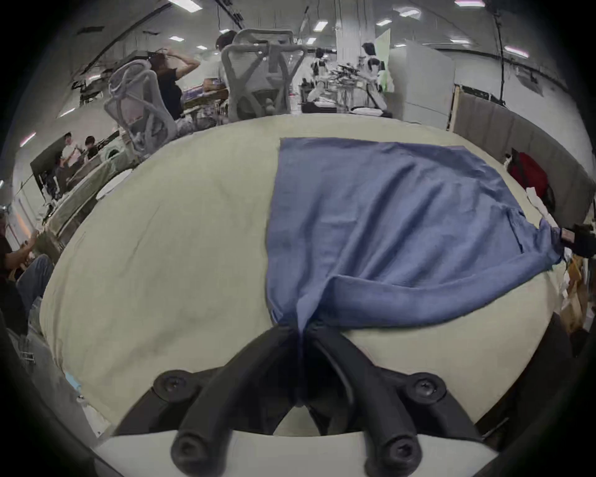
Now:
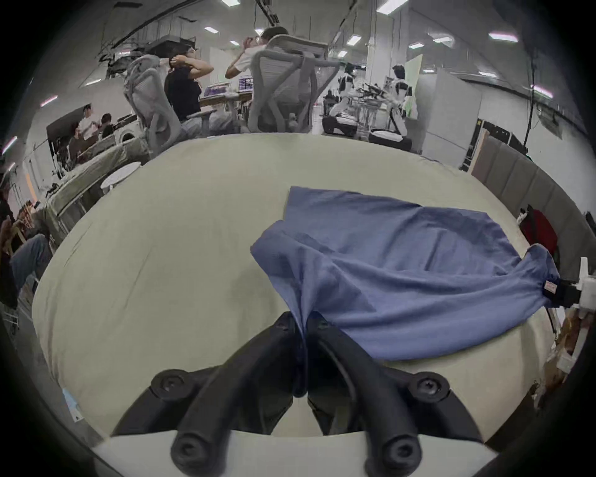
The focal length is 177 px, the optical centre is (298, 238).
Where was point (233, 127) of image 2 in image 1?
[216, 122]
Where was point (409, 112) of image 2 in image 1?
[385, 86]
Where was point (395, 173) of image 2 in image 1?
[375, 130]
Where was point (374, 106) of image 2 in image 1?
[349, 85]
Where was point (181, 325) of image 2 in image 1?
[186, 255]
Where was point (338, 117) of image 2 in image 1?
[316, 102]
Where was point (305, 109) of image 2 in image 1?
[280, 94]
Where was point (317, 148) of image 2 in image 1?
[298, 122]
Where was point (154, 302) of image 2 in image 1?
[158, 247]
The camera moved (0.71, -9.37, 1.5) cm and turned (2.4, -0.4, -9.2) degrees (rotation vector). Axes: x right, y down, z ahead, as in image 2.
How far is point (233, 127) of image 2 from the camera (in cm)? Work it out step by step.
Match in image 1: (216, 122)
Lens distortion: too large to triangulate
Depth ≈ 107.4 cm
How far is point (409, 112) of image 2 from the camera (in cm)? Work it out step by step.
Match in image 1: (385, 86)
Lens distortion: too large to triangulate
Depth ≈ 228.8 cm
